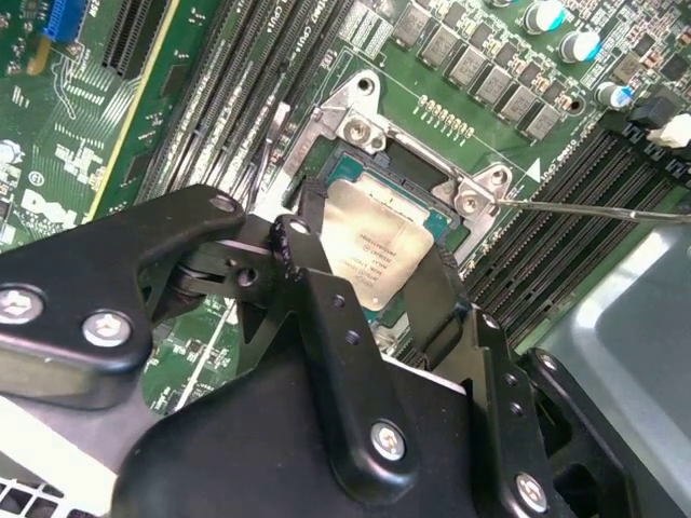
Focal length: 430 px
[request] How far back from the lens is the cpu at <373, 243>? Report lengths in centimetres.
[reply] 15.3 cm
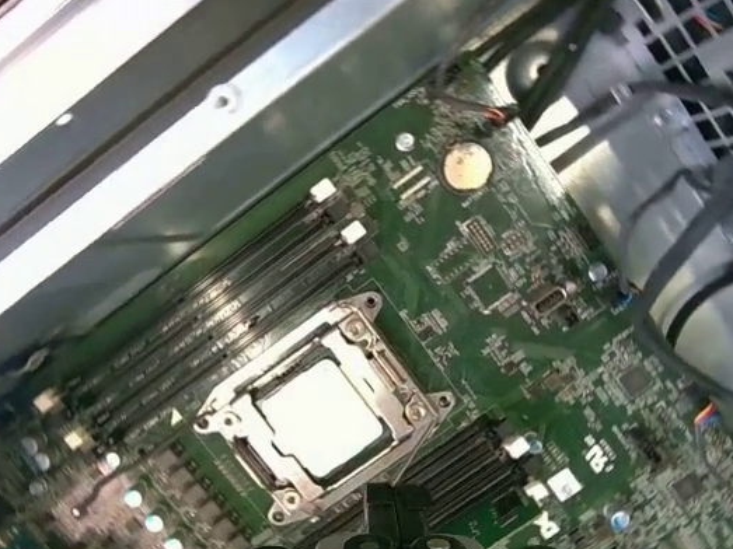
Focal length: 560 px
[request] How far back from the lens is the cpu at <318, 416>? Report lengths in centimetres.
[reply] 24.3 cm
